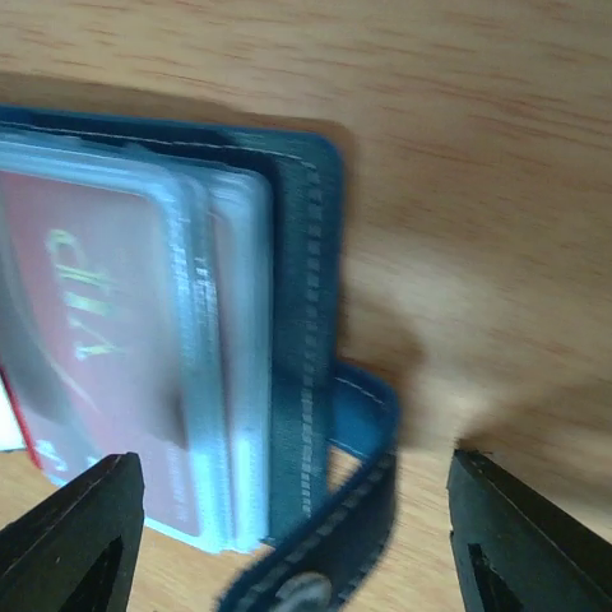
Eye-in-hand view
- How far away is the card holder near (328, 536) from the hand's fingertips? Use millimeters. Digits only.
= 24
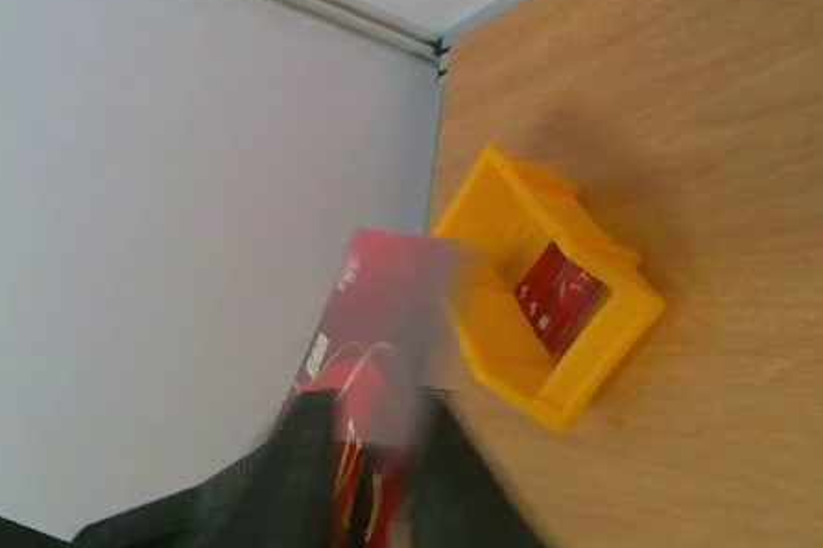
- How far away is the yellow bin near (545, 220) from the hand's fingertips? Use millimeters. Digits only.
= 407
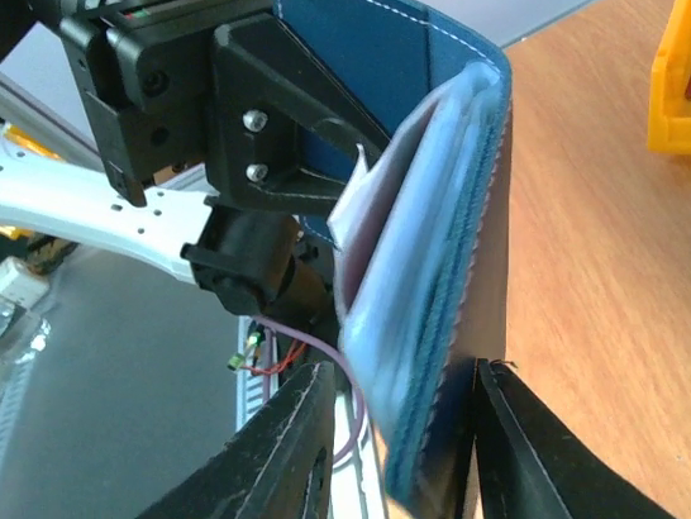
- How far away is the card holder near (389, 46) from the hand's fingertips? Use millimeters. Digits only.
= 81
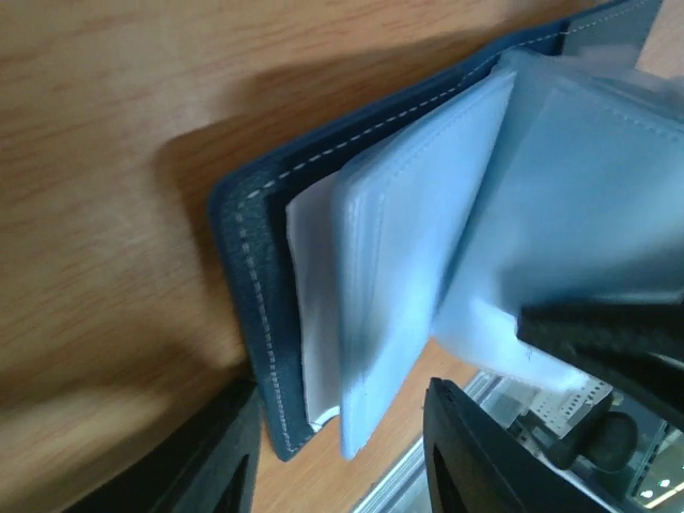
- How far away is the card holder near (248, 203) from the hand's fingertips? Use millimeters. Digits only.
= 55
